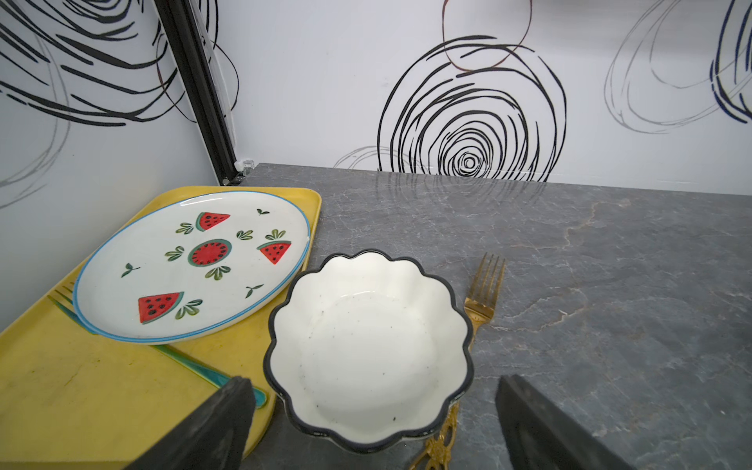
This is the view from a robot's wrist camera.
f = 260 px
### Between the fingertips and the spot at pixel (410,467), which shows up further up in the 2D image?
The fingertips.

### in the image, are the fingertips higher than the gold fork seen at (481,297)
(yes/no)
No.

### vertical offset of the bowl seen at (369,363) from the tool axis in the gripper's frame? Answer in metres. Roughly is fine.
Down by 0.08 metres.

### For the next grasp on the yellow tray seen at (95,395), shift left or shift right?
Left.

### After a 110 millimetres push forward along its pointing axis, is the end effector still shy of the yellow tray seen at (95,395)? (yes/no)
No.

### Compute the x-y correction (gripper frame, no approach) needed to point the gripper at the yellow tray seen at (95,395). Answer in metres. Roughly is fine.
Left by 0.19 metres, down by 0.09 metres.

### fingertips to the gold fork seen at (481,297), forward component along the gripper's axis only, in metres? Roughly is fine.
0.14 metres.

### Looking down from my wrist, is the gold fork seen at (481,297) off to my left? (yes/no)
No.

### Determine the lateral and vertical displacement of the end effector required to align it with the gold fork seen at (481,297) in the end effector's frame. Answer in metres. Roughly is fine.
Right by 0.11 metres, down by 0.08 metres.

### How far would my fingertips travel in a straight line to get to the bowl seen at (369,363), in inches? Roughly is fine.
4 inches.

